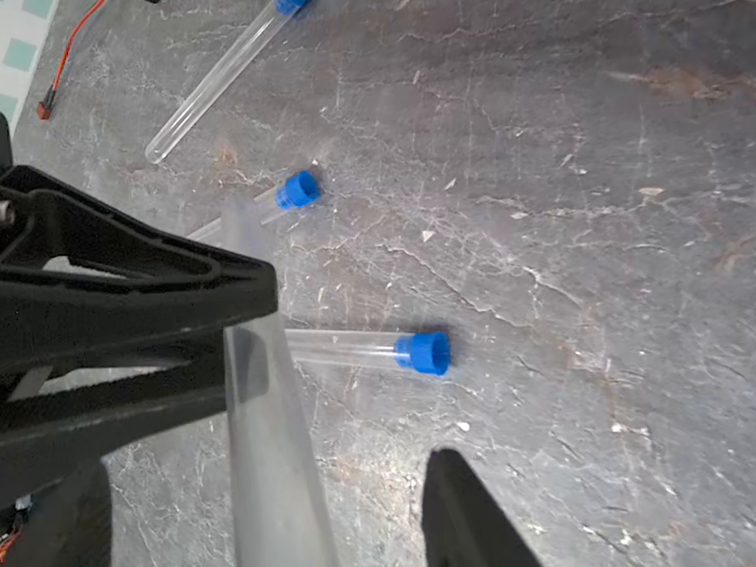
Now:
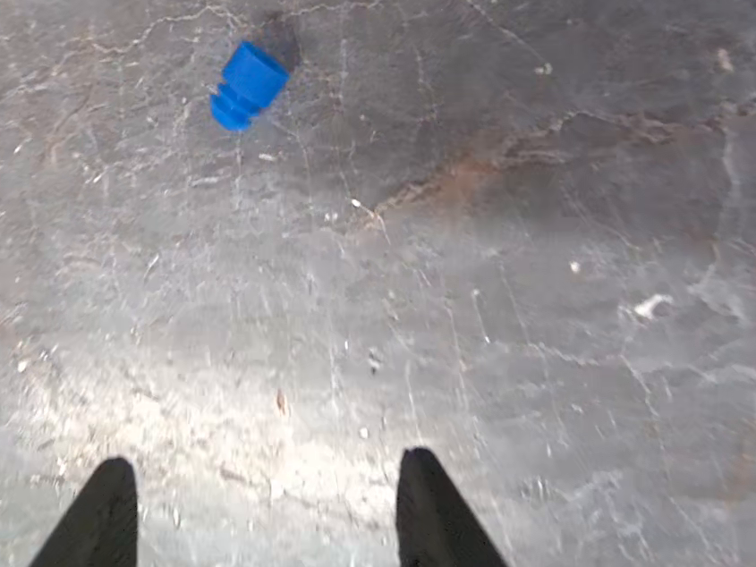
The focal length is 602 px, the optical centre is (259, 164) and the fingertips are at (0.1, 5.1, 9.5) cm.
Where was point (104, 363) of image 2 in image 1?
[716, 473]
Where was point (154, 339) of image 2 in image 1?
out of view
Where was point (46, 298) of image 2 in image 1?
[669, 383]
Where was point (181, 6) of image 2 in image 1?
out of view
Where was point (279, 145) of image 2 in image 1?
out of view
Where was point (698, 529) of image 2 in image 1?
out of view
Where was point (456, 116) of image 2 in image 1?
out of view
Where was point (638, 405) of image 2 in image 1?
out of view
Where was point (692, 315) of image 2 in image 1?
out of view
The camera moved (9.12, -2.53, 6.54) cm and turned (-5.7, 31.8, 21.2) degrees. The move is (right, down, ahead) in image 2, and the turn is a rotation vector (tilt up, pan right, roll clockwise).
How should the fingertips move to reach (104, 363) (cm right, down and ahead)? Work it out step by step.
Same point in image 1: (716, 473)
Lens distortion: small
Without the rotation = (716, 473) rotated by (5.7, -31.8, -21.2) degrees = (362, 257)
Disparity in x = 362 - 104 = 258 px
Pixels from centre = 362 - 259 = 103 px
Depth = (focal length * move right - pixels from centre * move ahead) / disparity = (602 * 9.12 - 103 * 6.54) / 258 = (5490.24 - 673.62) / 258 = 4816.62 / 258 = 18.7 cm
Right of the camera: about -4.8 cm
Down from the camera: about 5.8 cm
From the fingertips = (right, down, depth) - fingertips = (-4.8, 5.8, 18.7) - (0.1, 5.1, 9.5) = (-4.9, 0.7, 9.2) cm
Between the fingers? no
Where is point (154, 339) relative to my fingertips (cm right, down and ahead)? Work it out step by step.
Same point in image 1: out of view, so can't triangulate
Depth: about 18.5 cm
Right of the camera: about -3.2 cm
Down from the camera: about 5.0 cm
From the fingertips = (right, down, depth) - fingertips = (-3.2, 5.0, 18.5) - (0.1, 5.1, 9.5) = (-3.3, -0.1, 9.0) cm
Between the fingers? no
